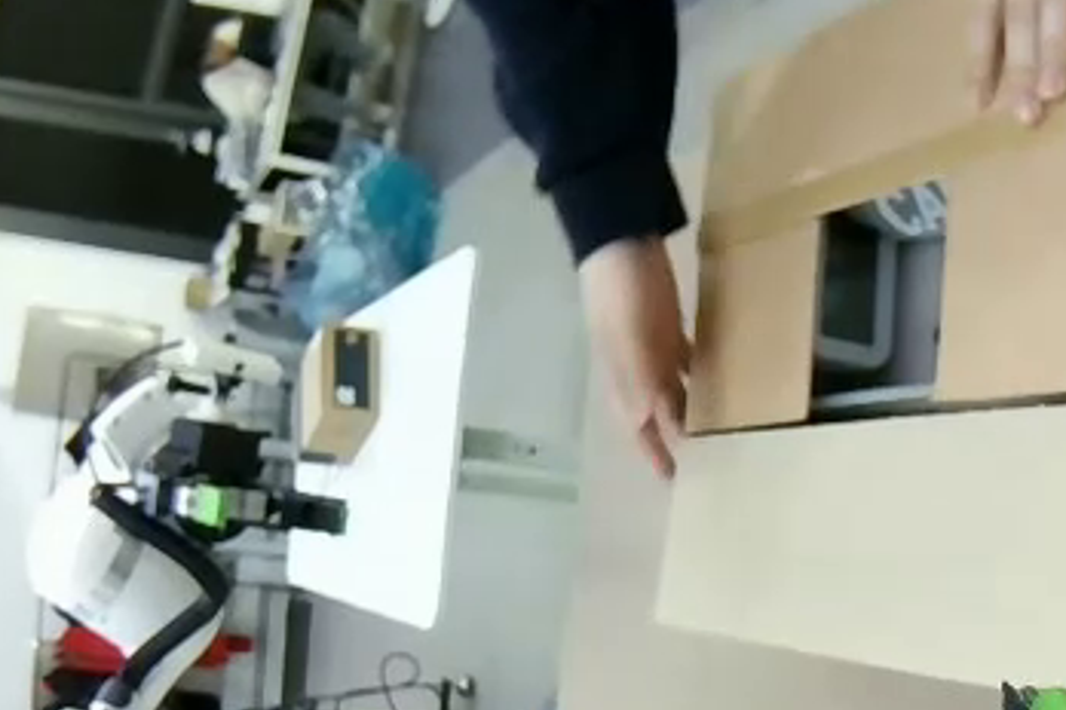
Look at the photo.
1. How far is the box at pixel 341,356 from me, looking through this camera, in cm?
Around 205.7 centimetres
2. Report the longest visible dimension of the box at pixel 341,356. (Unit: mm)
Around 260 millimetres
